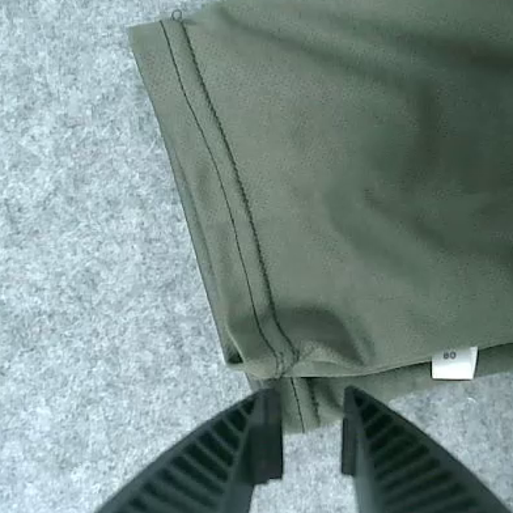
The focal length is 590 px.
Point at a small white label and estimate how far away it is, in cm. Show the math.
Pixel: (453, 365)
Edge pixels: (431, 363), (475, 363)
Size in the image = 475 - 431 = 44 px
Physical size: about 1.7 cm
Depth = focal length * physical size / size in the image = 590 * 1.7 / 44 = 22.8 cm
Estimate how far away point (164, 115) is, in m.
0.227
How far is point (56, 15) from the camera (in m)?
0.229
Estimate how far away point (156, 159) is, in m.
0.231
